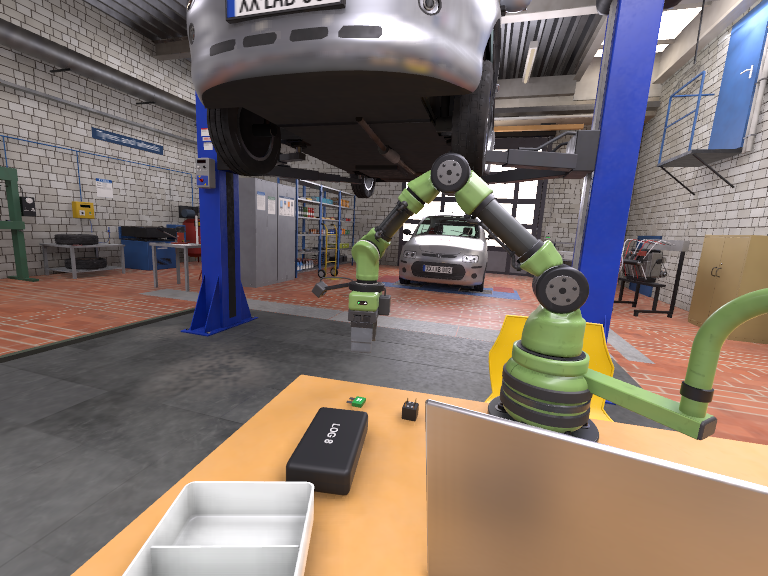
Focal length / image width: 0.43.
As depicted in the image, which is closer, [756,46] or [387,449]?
[387,449]

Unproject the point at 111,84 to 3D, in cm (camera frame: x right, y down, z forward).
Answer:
(-500.8, -374.0, 633.1)

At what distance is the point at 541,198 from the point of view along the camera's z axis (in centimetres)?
907.7

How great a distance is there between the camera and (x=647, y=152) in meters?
7.969

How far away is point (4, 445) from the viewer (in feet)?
5.318

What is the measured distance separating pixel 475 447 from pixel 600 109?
287.0 centimetres

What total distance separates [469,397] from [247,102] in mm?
2230

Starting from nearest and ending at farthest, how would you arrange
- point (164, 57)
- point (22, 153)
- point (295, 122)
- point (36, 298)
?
point (295, 122), point (36, 298), point (22, 153), point (164, 57)

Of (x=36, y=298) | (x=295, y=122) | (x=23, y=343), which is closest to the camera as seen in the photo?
(x=295, y=122)

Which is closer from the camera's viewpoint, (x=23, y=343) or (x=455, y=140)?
(x=455, y=140)

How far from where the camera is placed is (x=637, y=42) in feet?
7.247

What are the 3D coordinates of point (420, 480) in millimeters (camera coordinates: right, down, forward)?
(53, 279, 500)

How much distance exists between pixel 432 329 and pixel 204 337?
2343 mm

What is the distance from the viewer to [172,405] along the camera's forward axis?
2.044 m

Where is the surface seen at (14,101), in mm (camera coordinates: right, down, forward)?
(-5804, -2930, 5411)

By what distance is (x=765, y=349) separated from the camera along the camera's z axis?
3830 millimetres

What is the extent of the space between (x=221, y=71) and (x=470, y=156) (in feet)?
4.046

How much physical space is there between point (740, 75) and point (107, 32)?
10735mm

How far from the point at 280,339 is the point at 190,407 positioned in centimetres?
130.2

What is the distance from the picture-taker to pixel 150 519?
412 millimetres

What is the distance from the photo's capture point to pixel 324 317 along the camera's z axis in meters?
4.187

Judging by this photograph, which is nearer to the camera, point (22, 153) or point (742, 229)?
point (742, 229)

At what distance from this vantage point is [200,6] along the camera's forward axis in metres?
1.545
